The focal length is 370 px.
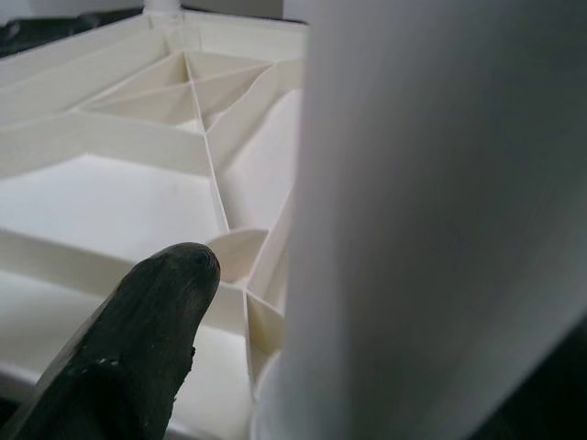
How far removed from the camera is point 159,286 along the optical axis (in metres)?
0.072

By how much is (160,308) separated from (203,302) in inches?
0.64

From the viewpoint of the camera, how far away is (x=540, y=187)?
77 millimetres

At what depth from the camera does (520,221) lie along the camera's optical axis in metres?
0.073

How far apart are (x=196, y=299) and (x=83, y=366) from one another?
1.06 inches

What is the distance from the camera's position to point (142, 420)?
0.060 meters

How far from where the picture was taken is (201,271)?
0.282 ft

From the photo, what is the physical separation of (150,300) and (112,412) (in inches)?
0.74

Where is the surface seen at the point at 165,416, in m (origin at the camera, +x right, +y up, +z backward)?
(-0.024, -0.037, -0.067)

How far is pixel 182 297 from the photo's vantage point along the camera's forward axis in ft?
0.248

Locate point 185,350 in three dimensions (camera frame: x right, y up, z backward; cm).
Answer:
(-2.1, -2.6, -7.1)

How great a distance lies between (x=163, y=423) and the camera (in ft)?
0.219

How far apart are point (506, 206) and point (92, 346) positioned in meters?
0.079

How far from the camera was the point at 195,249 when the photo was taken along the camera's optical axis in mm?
92

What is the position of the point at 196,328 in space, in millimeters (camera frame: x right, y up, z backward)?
(-21, -24, -79)

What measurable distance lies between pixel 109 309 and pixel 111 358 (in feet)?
0.035

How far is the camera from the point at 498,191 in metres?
0.074
